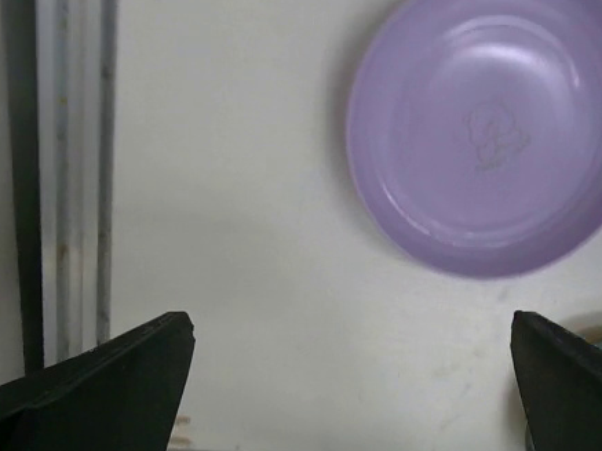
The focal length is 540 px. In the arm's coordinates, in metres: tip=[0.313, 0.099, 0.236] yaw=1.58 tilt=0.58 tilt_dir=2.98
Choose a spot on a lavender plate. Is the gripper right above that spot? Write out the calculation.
Lavender plate: at (497, 115)
Where the gripper would land: (323, 185)
Error right in the image ≈ 0.116 m
Error up in the image ≈ 0.044 m
Image right, in the arm's axes = (cos(yaw), sin(yaw)) = (cos(1.58), sin(1.58)) = (-0.009, 1.000)
Image up, in the arm's axes = (-sin(yaw), cos(yaw)) = (-1.000, -0.009)
Move = error right · image right + error up · image up = 0.116 · (-0.009, 1.000) + 0.044 · (-1.000, -0.009) = (-0.045, 0.116) m
Target = tip + move = (0.313, 0.099) + (-0.045, 0.116) = (0.268, 0.215) m
Distance to move = √((-0.045)² + 0.116²) = 0.124 m
Lined up (within 0.02 m)? 0.124 ≥ 0.02, so no
